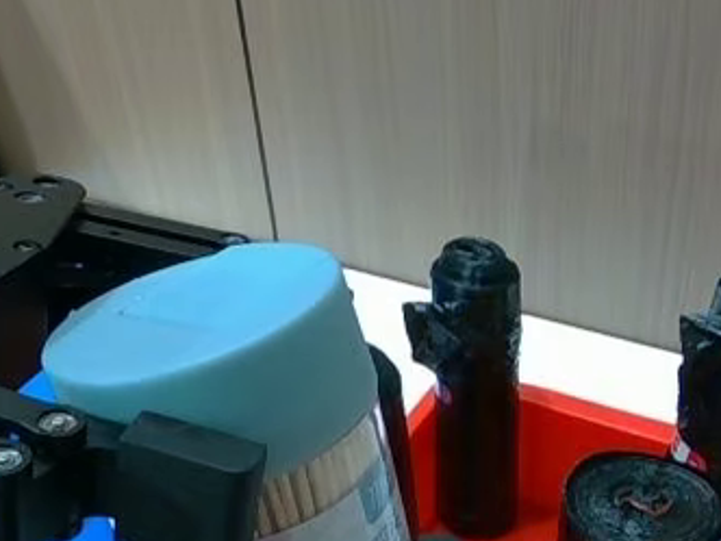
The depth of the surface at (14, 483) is 10.4 cm.
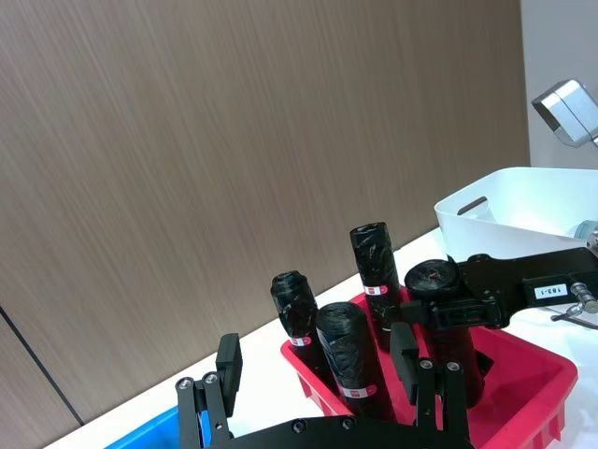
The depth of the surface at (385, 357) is 46.6 cm.
